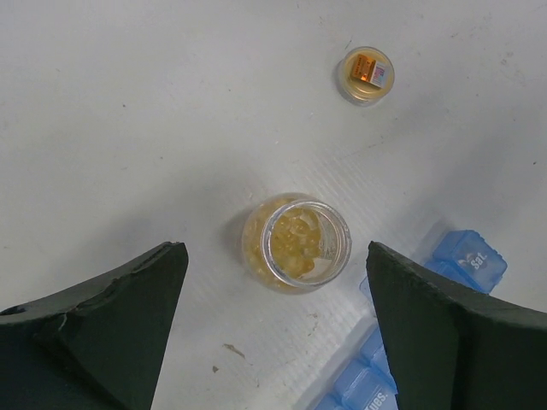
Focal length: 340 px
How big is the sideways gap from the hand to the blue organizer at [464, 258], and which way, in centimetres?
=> 12.6 cm to the right
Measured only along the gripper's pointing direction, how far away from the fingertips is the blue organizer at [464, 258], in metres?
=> 0.036 m
